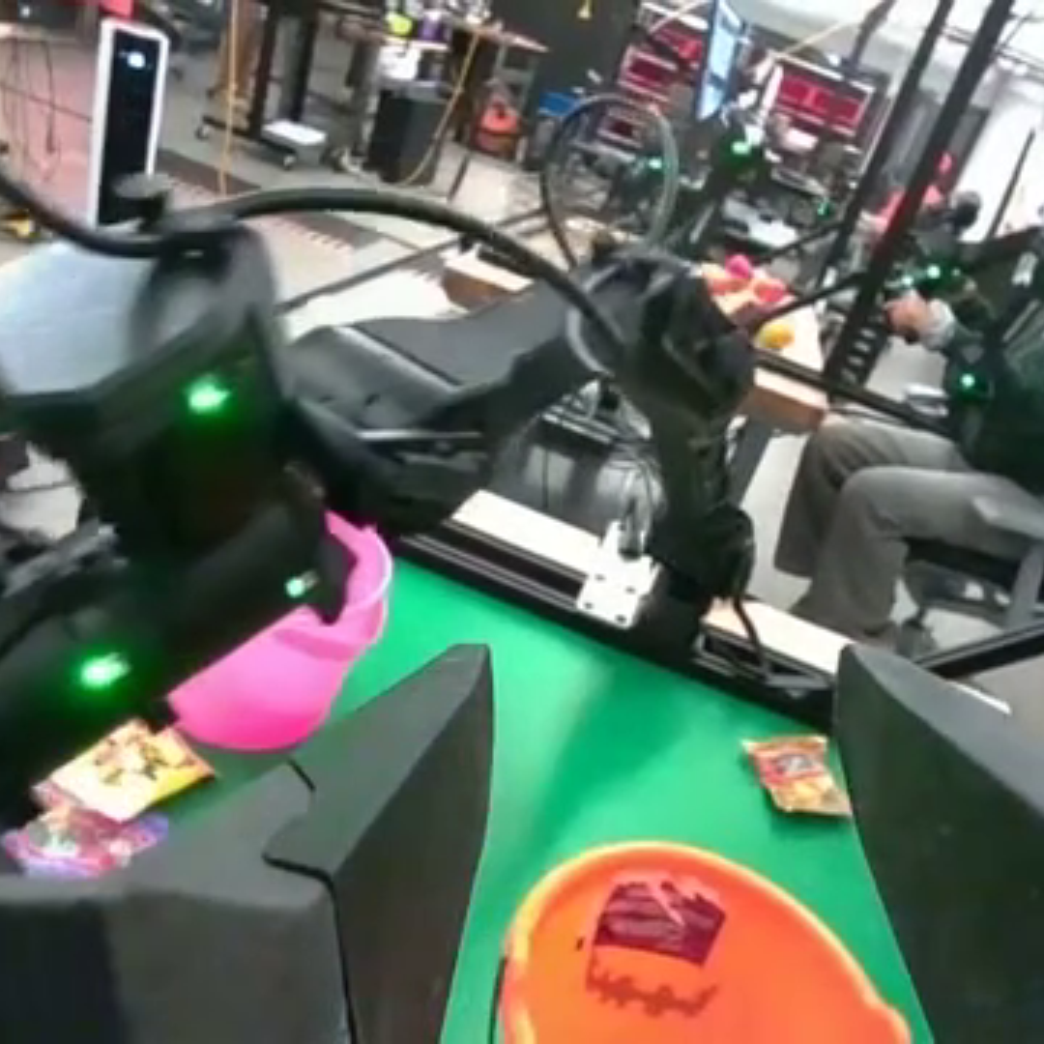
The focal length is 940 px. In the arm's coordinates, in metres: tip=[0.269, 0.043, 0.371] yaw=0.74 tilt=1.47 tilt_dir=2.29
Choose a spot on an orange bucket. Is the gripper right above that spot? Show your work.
Orange bucket: pixel (680, 935)
Spot straight below the gripper: below the image
Gap right in the image ~ 0.120 m
Gap up in the image ~ 0.231 m
Image right, in the arm's axes = (cos(yaw), sin(yaw)) = (cos(0.74), sin(0.74)) = (0.738, 0.674)
Image up, in the arm's axes = (-sin(yaw), cos(yaw)) = (-0.674, 0.738)
Move = gap right * image right + gap up * image up = 0.120 * (0.738, 0.674) + 0.231 * (-0.674, 0.738) = (-0.067, 0.251) m
New position = tip + move = (0.269, 0.043) + (-0.067, 0.251) = (0.202, 0.294) m
Length of the move = sqrt((-0.067)**2 + 0.251**2) = 0.260 m
Lined up (within 0.02 m)? 0.260 >= 0.02, so no
